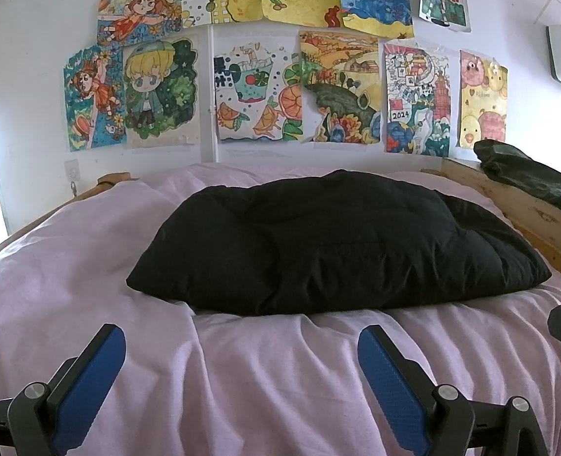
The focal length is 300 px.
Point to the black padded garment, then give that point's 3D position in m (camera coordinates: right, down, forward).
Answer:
(336,241), at (0.055, 0.012, 0.291)

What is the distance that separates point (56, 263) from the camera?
0.287m

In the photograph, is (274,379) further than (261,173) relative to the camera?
No

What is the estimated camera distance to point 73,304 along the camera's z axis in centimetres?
23.2

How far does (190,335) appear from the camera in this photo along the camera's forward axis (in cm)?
21.2

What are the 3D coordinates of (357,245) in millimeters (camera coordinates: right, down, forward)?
(76, 17, 287)

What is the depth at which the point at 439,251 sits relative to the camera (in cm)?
29.0

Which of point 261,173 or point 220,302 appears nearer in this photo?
point 220,302

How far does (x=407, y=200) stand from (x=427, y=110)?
76.2 cm

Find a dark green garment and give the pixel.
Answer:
(552, 191)

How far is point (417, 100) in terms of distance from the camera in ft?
2.965

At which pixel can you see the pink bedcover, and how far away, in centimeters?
(238,403), 17.0 centimeters

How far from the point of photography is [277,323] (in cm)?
25.6

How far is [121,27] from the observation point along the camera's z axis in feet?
2.384

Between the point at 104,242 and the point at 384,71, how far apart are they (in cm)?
95.0

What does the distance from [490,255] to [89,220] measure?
567 mm

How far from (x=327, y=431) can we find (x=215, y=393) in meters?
0.078

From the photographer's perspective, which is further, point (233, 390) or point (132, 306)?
point (132, 306)

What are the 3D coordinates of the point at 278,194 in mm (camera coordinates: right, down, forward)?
(-3, -45, 405)

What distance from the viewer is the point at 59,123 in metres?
0.820
